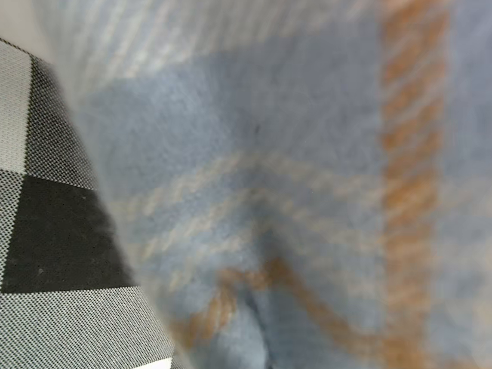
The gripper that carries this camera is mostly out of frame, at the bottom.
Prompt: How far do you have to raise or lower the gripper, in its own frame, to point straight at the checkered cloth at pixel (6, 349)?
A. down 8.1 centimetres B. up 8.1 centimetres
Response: A

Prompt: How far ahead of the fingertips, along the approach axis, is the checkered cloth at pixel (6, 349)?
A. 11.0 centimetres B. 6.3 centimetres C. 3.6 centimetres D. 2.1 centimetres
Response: B

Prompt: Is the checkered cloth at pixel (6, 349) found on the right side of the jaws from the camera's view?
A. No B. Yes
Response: A

